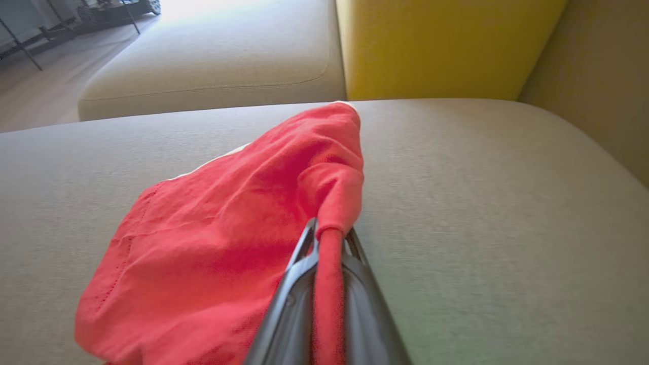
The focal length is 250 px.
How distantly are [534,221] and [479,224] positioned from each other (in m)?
0.050

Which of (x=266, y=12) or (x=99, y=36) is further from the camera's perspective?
(x=99, y=36)

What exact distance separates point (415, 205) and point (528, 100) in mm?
399

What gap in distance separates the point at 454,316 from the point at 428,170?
13.8 cm

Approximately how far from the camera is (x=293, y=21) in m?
0.677

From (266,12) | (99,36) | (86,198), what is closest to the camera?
(86,198)

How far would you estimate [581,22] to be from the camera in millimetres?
332

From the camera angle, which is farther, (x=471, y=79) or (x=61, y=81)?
(x=61, y=81)

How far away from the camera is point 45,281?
7.12 inches

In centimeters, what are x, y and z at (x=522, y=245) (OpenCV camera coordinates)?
(15.4, 3.3, 19.2)

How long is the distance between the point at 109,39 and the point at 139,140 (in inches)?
97.43

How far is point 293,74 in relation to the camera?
1.614ft

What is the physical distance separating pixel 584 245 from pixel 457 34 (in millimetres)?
328

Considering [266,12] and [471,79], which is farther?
[266,12]

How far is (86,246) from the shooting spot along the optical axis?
199mm

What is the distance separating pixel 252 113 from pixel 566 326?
371 mm

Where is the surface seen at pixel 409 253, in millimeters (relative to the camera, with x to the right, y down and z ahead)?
(63, 38, 188)

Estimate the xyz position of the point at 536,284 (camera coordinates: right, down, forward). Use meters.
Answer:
(0.149, 0.057, 0.172)

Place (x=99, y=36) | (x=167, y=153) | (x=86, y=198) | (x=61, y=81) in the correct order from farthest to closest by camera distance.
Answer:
(x=99, y=36)
(x=61, y=81)
(x=167, y=153)
(x=86, y=198)

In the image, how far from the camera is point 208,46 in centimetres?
56.7

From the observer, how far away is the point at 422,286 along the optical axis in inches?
6.79

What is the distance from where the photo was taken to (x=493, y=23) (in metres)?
0.342

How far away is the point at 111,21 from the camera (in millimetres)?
2101
